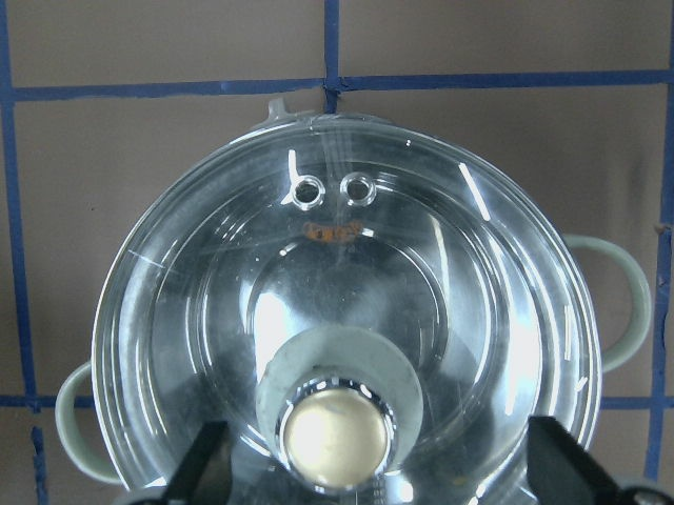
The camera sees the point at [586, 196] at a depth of 351mm.
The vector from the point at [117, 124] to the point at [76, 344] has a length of 174mm.
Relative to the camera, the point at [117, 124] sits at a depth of 363mm.
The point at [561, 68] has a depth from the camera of 342mm.
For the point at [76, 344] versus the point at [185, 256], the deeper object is the point at [76, 344].
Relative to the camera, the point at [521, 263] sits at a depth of 236mm.
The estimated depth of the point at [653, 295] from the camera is 358mm.
